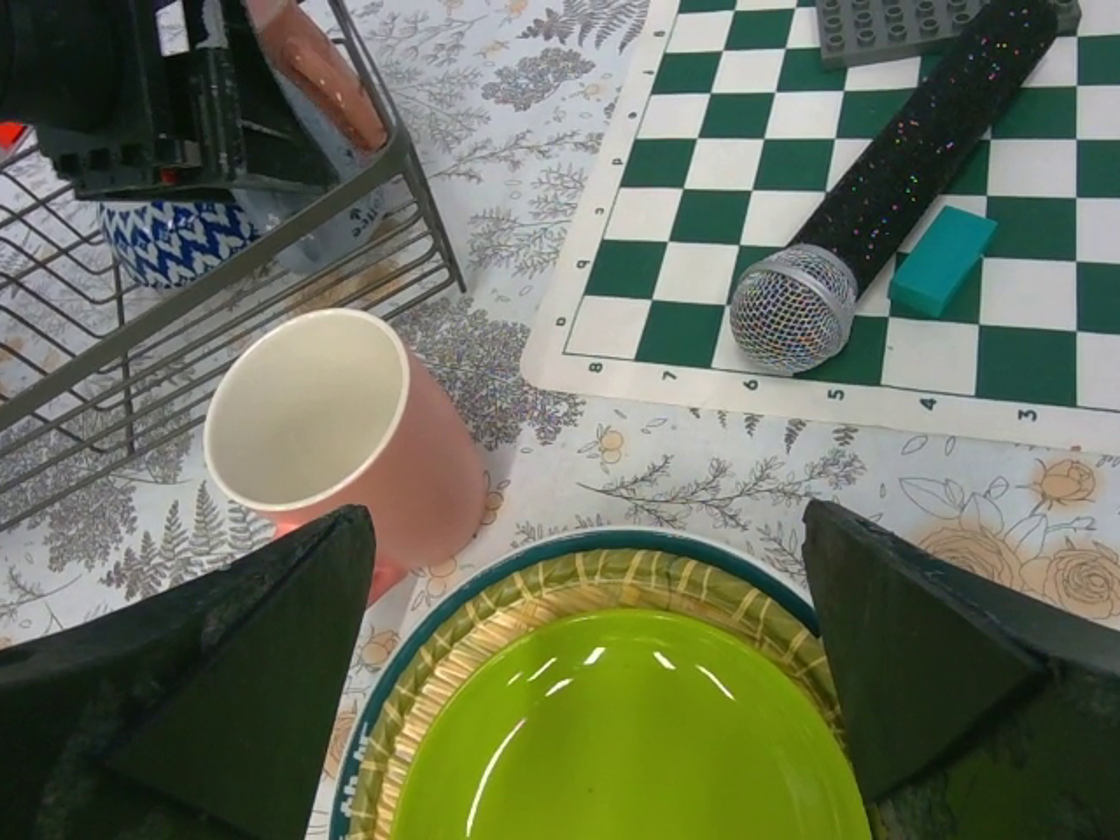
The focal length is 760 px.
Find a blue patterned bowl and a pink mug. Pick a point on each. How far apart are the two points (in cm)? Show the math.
Blue patterned bowl: at (172, 237), depth ~ 42.1 cm
Pink mug: at (338, 429), depth ~ 32.1 cm
Gap across the image ~ 16.7 cm
Depth gap = 42.1 - 32.1 = 10.0 cm
Distance = sqrt(gap across the image**2 + depth gap**2) = sqrt(16.7**2 + 10.0**2) = 19.5 cm
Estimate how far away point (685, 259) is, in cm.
38.3
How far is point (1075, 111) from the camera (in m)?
0.37
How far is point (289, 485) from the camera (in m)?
0.29
